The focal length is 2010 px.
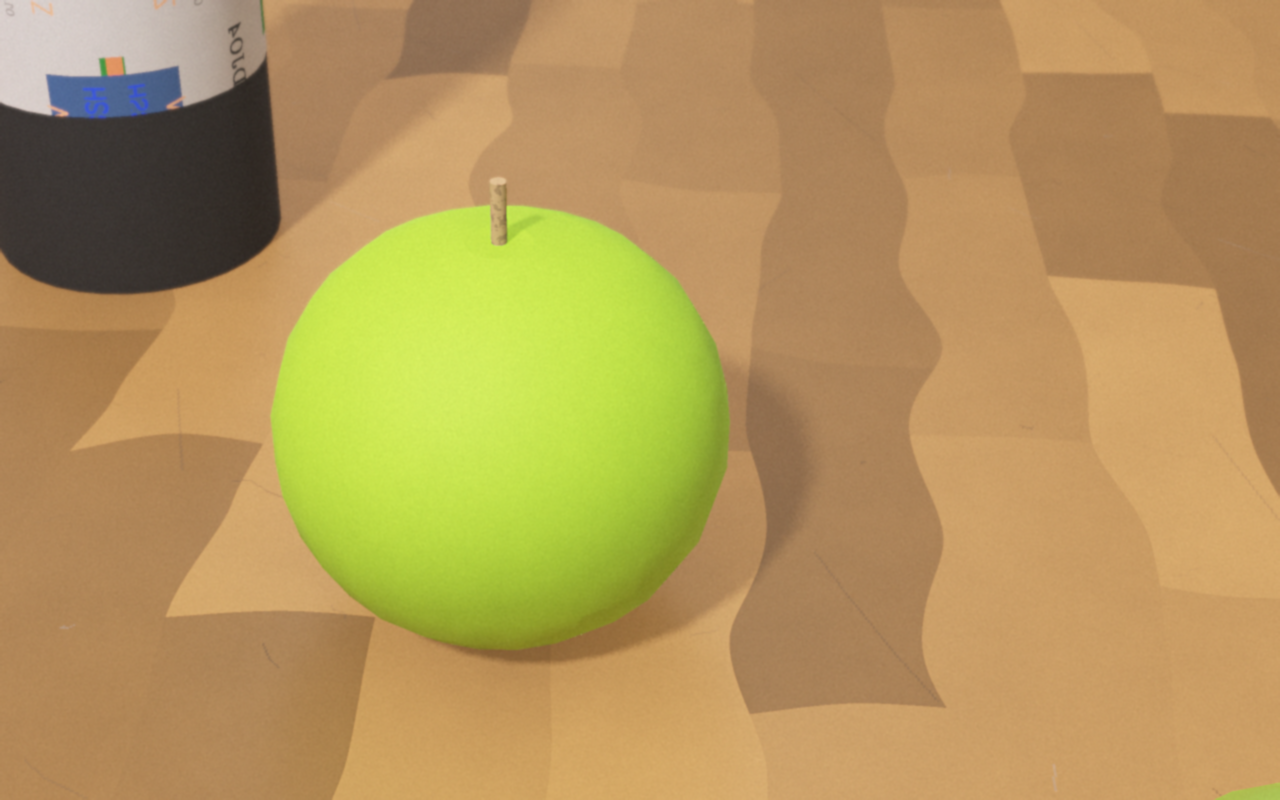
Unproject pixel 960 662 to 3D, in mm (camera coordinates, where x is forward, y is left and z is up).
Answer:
(322, -51, -42)

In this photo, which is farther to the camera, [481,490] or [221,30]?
[221,30]

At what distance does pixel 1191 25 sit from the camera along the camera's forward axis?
539mm

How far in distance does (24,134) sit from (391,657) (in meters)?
0.144

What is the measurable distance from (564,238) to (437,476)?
0.143ft

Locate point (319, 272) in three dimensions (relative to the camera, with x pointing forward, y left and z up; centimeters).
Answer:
(42.0, 6.7, 2.7)

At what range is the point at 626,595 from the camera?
0.301 m

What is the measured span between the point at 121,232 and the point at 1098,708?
0.700 feet

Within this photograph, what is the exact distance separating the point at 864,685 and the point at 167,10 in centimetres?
18.5

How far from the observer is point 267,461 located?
36.4 centimetres

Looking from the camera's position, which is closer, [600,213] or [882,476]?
[882,476]

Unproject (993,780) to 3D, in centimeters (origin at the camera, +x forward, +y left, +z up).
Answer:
(30.0, -5.3, -5.7)

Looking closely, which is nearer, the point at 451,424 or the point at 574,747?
the point at 451,424

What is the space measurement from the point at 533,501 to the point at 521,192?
0.179m

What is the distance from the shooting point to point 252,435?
0.371 m

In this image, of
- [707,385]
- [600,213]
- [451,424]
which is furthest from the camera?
[600,213]

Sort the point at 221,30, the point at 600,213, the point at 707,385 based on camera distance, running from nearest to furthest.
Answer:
the point at 707,385 → the point at 221,30 → the point at 600,213

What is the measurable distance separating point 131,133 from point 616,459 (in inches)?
6.09

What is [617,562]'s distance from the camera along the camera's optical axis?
294mm

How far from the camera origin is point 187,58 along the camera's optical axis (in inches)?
15.33

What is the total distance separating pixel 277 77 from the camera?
1.638 feet

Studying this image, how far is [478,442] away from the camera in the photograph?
0.924ft

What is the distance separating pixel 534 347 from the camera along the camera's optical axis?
11.21 inches
